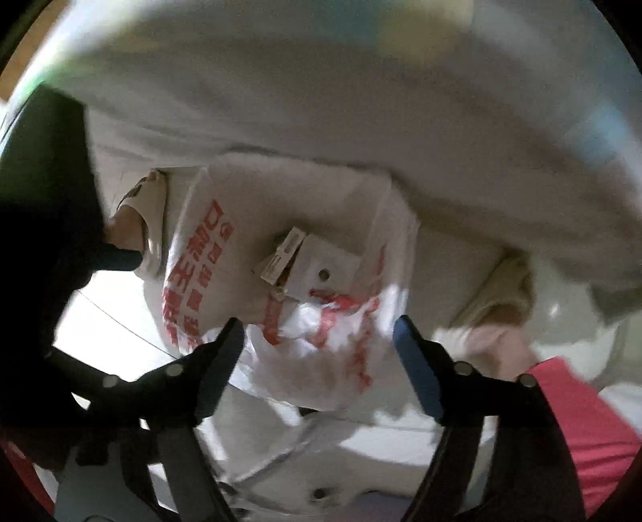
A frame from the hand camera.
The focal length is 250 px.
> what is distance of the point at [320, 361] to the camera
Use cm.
24.6 cm.
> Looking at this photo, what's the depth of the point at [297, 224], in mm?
Its depth is about 386 mm.
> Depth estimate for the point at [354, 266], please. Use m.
That's 0.359 m.
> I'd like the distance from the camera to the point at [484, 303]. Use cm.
I'd estimate 36.1 cm.
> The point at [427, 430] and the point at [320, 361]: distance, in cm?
About 35.3 cm, straight-line.
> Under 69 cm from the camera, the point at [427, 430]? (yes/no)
Yes
